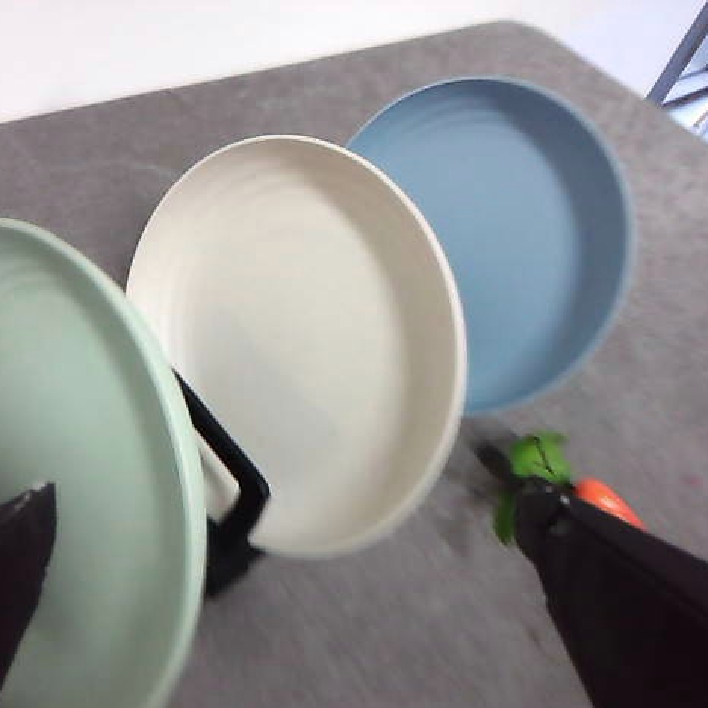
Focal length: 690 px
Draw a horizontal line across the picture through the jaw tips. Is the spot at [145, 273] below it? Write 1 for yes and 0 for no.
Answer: 0
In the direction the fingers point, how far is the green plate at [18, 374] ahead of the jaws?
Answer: approximately 13.8 cm
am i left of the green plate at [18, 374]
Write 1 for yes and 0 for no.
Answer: 0
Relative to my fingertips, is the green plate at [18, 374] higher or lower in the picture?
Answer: higher
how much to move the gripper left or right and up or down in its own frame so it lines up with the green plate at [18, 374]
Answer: left by 10.7 cm and down by 2.7 cm
